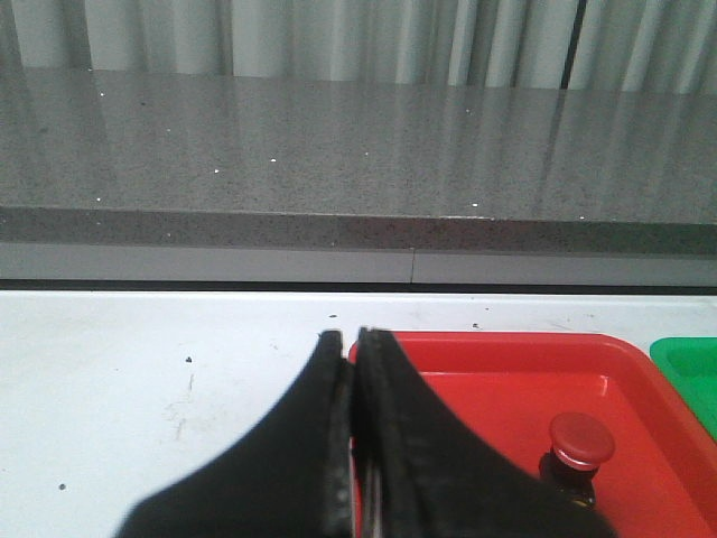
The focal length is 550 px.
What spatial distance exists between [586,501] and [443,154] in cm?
49.7

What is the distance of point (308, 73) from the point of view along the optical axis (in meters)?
1.155

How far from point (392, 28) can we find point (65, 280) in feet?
2.597

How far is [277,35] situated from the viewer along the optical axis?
110.5cm

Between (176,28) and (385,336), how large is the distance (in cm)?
111.7

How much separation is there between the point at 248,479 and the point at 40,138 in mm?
792

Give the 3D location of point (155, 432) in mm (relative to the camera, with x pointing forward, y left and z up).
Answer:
(423, 156, -144)

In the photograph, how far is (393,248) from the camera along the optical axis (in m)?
0.579

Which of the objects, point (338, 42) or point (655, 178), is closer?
point (655, 178)

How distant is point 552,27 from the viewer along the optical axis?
43.45 inches

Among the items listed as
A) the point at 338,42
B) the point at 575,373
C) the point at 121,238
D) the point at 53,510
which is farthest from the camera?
the point at 338,42

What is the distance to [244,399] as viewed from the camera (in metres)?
0.457

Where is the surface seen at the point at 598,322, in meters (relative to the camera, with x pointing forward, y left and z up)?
(0.574, -0.248, -0.081)

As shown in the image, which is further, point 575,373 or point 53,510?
point 575,373

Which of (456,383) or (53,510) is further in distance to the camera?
(456,383)

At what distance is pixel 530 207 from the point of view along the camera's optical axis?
1.954 ft

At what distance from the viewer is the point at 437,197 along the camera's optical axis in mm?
610

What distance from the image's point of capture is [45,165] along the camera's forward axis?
0.641 metres

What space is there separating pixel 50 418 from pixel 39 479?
0.190ft

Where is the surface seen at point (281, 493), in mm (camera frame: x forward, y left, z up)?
(63, 9, -28)

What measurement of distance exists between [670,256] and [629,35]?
2.349 feet

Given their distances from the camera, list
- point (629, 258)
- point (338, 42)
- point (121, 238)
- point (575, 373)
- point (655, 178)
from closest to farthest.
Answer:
point (575, 373) → point (121, 238) → point (629, 258) → point (655, 178) → point (338, 42)

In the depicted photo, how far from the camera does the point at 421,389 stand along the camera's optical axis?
93 millimetres
